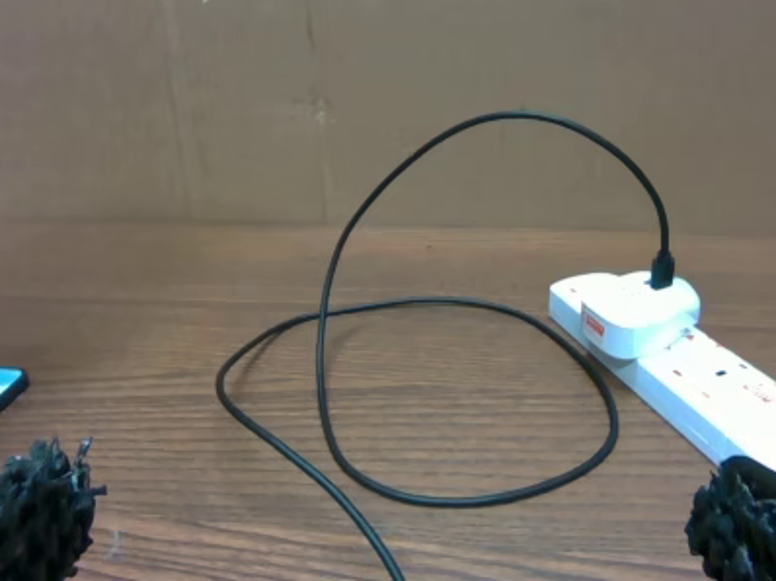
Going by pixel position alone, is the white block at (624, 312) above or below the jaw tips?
above
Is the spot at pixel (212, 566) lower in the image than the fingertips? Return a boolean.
true
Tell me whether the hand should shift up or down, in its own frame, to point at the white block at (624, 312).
down
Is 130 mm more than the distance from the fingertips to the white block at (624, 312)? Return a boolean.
false
